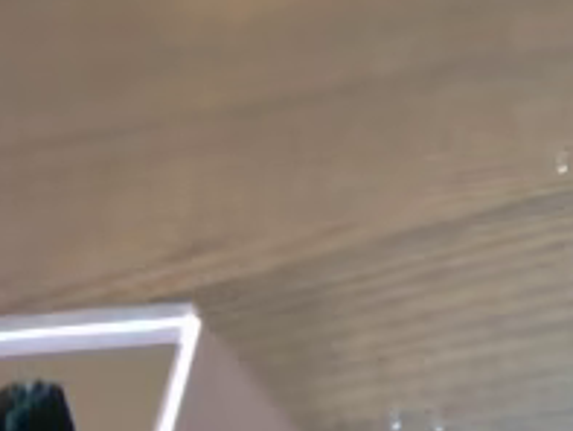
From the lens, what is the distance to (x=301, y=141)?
49.7 cm

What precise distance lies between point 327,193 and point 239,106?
93 mm

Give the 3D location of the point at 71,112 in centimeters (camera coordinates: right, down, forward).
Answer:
(-12.1, -6.2, 58.8)

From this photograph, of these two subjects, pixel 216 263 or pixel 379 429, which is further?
pixel 216 263

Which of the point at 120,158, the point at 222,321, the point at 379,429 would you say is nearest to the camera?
the point at 379,429

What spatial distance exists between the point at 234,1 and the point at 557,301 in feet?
1.029

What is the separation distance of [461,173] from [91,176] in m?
0.208

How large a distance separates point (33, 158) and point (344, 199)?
0.658 ft

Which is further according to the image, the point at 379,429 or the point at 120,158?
the point at 120,158

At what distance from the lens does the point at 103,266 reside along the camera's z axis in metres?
0.495

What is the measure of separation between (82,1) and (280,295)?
317 millimetres

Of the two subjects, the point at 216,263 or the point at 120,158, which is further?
the point at 120,158

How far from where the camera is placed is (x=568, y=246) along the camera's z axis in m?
0.393

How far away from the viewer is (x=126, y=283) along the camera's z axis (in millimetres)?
482

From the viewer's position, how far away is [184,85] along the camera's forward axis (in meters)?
0.565

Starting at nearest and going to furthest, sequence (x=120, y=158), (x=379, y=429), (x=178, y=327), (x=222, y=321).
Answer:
(x=178, y=327) → (x=379, y=429) → (x=222, y=321) → (x=120, y=158)

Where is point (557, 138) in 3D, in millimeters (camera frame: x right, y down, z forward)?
(126, -35, 431)

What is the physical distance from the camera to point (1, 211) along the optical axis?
0.551 m

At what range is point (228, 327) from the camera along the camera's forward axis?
0.441 metres

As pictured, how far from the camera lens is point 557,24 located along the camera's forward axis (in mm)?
479

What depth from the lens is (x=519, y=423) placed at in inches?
14.00

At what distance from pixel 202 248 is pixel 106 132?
122 millimetres

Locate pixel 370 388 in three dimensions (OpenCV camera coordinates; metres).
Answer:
(0.035, 0.069, 0.392)
